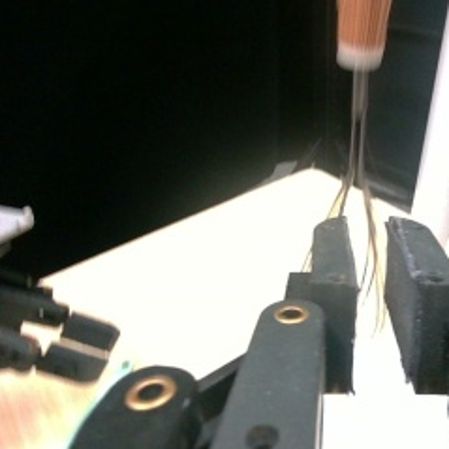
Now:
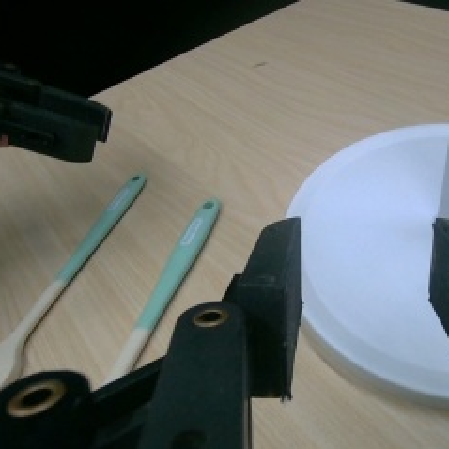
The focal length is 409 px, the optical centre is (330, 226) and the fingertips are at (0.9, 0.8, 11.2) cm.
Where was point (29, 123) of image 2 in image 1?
[57, 358]
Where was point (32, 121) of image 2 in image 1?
[61, 356]
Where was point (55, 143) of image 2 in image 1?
[74, 373]
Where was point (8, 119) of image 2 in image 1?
[45, 357]
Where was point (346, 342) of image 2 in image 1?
out of view
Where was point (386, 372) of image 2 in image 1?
out of view
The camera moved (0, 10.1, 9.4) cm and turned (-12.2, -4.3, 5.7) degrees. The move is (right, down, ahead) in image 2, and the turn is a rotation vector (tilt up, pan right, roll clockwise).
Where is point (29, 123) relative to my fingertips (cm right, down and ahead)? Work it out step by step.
In image 1: (57, 358)
Lens distortion: small
Corrected for the turn = (57, 358) rotated by (12.2, 4.3, -5.7) degrees = (120, 286)
Shift in y = 286 − 123 = 163 px
Pixels from centre = 286 − 226 = 60 px
Depth = (focal length × move down − pixels from centre × move ahead) / shift = (409 × 10.1 − 60 × 9.4) / 163 = (4130.9 − 564) / 163 = 3566.9 / 163 = 21.9 cm
Right of the camera ≈ -16.3 cm
Down from the camera ≈ -5.6 cm
Offset = (right, down, depth) − fingertips = (-16.3, -5.6, 21.9) − (0.9, 0.8, 11.2) = (-17.2, -6.4, 10.7) cm
Between the fingers? no
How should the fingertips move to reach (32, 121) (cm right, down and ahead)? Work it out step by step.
In image 1: (61, 356)
Lens distortion: small
Corrected for the turn = (61, 356) rotated by (12.2, 4.3, -5.7) degrees = (123, 284)
Shift in y = 284 − 121 = 163 px
Pixels from centre = 284 − 226 = 58 px
Depth = (focal length × move down − pixels from centre × move ahead) / shift = (409 × 10.1 − 58 × 9.4) / 163 = (4130.9 − 545.2) / 163 = 3585.7 / 163 = 22.0 cm
Right of the camera ≈ -16.2 cm
Down from the camera ≈ -5.7 cm
Offset = (right, down, depth) − fingertips = (-16.2, -5.7, 22.0) − (0.9, 0.8, 11.2) = (-17.1, -6.5, 10.8) cm
Between the fingers? no
